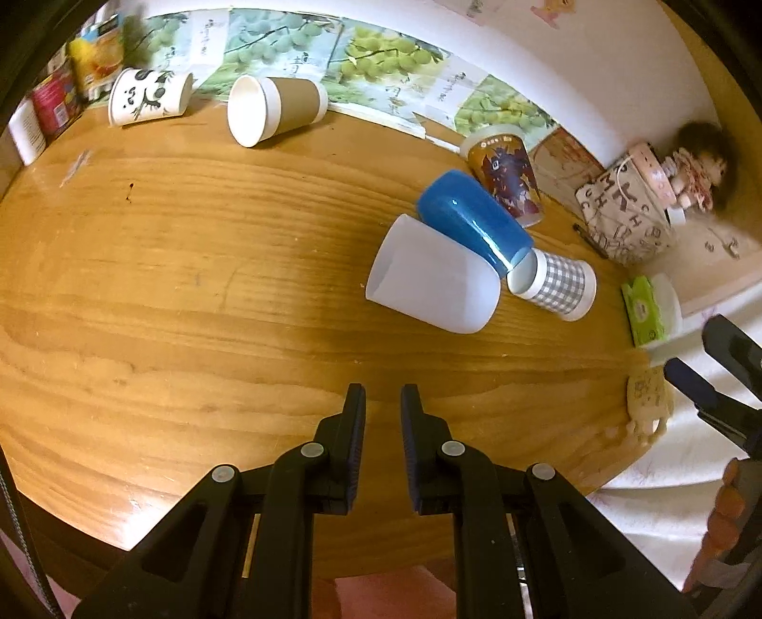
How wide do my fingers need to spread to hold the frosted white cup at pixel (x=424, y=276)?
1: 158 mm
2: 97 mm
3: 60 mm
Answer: 3: 60 mm
